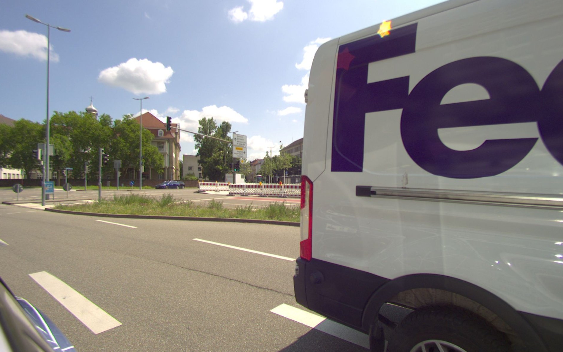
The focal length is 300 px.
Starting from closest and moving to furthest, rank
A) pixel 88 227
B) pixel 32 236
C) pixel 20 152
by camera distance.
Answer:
pixel 32 236 → pixel 88 227 → pixel 20 152

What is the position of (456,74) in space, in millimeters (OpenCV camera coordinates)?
(942, -531, 1604)

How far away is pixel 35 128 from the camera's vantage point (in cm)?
7208

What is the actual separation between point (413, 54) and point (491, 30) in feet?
1.23

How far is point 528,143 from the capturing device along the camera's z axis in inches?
55.2

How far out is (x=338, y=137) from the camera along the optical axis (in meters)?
2.06

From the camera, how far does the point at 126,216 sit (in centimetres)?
1119

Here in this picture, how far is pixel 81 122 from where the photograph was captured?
239 feet

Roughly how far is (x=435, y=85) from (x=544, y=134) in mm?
552

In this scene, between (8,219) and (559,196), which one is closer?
(559,196)

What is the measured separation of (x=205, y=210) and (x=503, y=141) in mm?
11932

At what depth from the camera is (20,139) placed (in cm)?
7188

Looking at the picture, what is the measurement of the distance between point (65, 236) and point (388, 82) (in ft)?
29.0

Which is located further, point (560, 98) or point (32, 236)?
point (32, 236)

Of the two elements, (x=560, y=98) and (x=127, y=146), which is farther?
(x=127, y=146)

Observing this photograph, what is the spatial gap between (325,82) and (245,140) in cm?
2939

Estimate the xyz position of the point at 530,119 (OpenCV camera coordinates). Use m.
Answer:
(1.16, -0.25, 1.39)

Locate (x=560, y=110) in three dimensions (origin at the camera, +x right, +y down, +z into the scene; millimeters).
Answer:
(1252, -285, 1340)

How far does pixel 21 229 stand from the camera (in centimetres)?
895

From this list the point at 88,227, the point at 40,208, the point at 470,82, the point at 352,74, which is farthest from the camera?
the point at 40,208

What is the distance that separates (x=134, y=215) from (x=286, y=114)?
10.8 meters

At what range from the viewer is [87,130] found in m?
72.2

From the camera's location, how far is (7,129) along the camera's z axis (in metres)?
69.5
